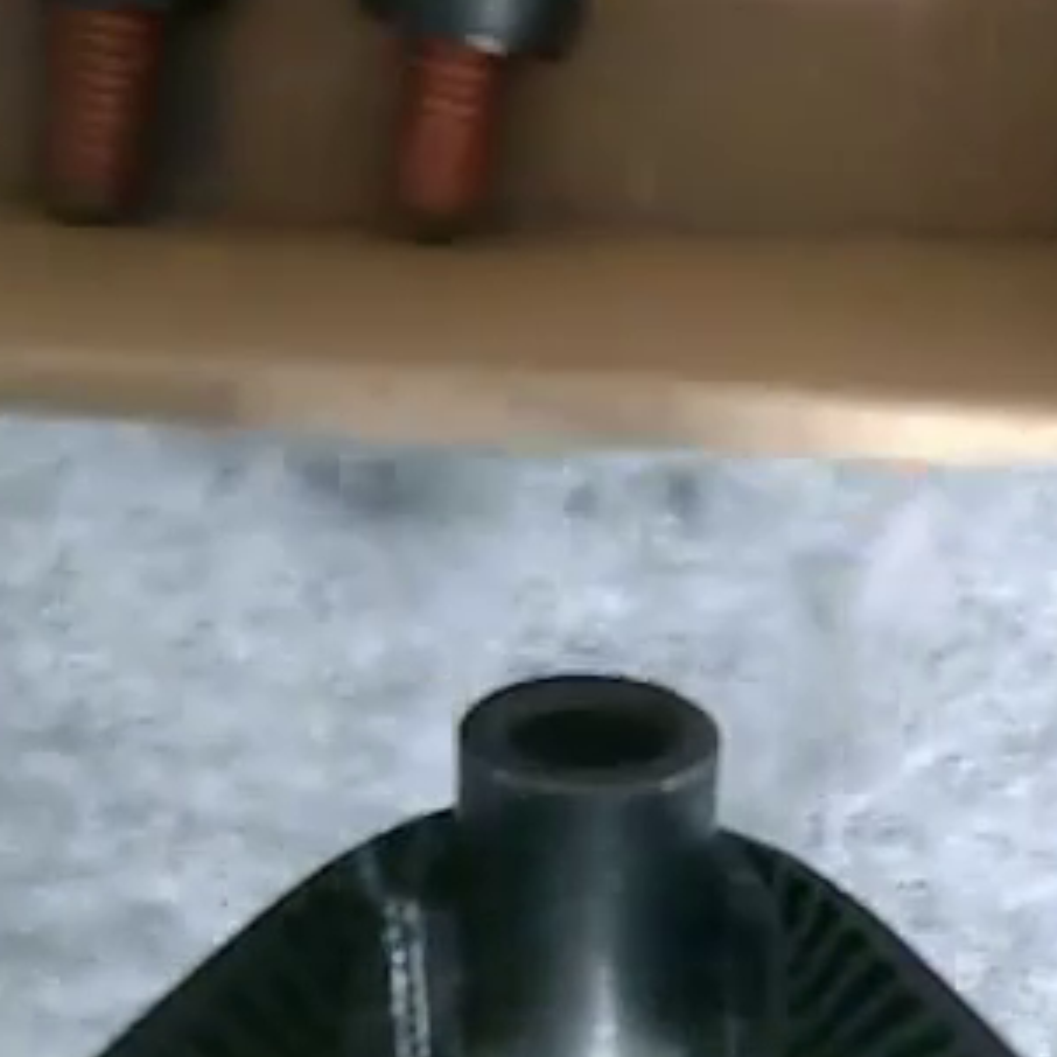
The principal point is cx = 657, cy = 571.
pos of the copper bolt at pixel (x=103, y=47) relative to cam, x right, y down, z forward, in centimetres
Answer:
(-4.5, -4.3, 12.9)
